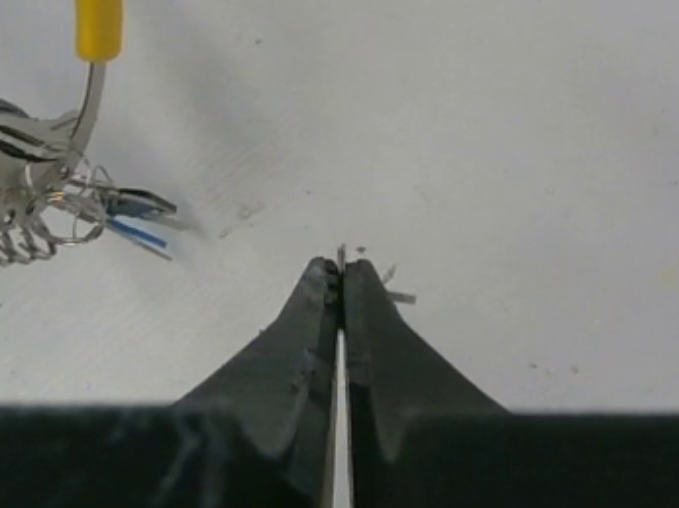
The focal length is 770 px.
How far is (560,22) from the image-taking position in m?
0.344

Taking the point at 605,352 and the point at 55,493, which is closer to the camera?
the point at 55,493

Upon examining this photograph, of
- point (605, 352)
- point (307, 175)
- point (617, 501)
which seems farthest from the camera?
point (307, 175)

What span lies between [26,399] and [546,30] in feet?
0.928

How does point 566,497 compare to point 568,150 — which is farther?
point 568,150

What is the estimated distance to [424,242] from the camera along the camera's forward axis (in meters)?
0.331

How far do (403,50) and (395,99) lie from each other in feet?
0.081

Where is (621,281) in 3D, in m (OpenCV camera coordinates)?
(0.119, 0.011, 0.322)

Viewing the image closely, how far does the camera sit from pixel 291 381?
8.8 cm

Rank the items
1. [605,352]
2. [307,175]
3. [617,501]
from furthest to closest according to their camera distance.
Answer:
[307,175] → [605,352] → [617,501]

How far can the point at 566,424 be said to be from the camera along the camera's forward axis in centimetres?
3.5

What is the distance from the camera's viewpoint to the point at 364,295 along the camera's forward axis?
0.400 ft

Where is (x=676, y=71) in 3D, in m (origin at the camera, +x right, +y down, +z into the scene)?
(0.152, -0.083, 0.336)

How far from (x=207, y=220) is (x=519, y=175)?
5.48 inches

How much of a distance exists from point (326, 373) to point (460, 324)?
0.238 metres

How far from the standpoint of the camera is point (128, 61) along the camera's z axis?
1.170 feet

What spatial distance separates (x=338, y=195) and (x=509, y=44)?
0.106 metres

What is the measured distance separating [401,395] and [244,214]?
0.263 m

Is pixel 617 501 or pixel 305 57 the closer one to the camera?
pixel 617 501

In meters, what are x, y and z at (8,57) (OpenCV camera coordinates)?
(-0.160, -0.095, 0.362)

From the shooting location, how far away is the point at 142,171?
34.6 cm

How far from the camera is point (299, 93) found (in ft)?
1.140

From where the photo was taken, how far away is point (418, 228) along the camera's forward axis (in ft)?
1.091
